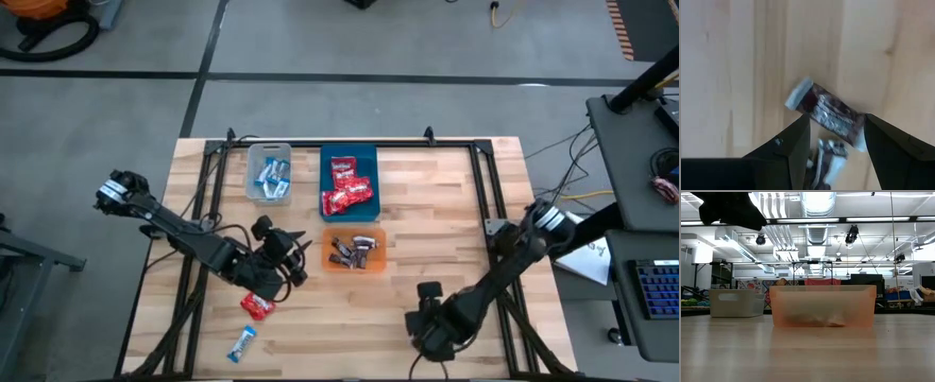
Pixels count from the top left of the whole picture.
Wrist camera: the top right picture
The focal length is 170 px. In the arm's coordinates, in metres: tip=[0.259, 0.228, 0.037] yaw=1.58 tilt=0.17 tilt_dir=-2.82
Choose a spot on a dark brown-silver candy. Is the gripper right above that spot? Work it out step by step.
Dark brown-silver candy: at (827, 109)
Spot straight below the gripper: (840, 108)
Gap right in the image ≈ -0.011 m
Gap up in the image ≈ -0.001 m
Image right, in the arm's axes = (cos(yaw), sin(yaw)) = (cos(1.58), sin(1.58)) = (-0.009, 1.000)
Image up, in the arm's axes = (-sin(yaw), cos(yaw)) = (-1.000, -0.009)
Move = gap right × image right + gap up × image up = -0.011 × (-0.009, 1.000) + (-0.001) × (-1.000, -0.009) = (0.001, -0.011) m
Goal = tip + move = (0.259, 0.228) + (0.001, -0.011) = (0.260, 0.217) m
Distance to move = √(0.001² + (-0.011)²) = 0.011 m
Lined up (within 0.02 m)? 0.011 < 0.02, so yes
